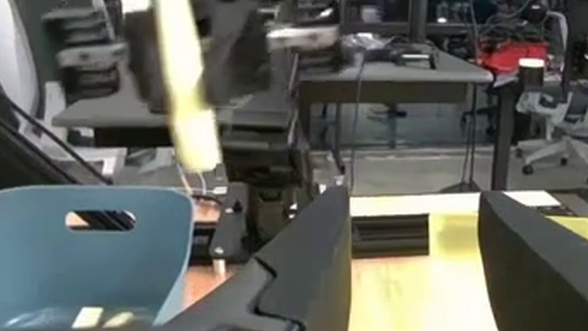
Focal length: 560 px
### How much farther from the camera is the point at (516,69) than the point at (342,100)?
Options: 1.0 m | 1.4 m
1.4 m

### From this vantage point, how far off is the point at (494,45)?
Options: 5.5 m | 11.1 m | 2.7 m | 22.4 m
2.7 m

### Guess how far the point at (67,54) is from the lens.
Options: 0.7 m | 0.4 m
0.4 m

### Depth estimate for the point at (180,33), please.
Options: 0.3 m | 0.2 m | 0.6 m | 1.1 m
0.3 m

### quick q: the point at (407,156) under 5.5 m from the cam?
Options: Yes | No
Yes

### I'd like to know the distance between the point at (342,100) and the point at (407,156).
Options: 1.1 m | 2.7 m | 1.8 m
2.7 m

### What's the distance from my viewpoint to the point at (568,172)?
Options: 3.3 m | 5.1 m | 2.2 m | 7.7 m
3.3 m

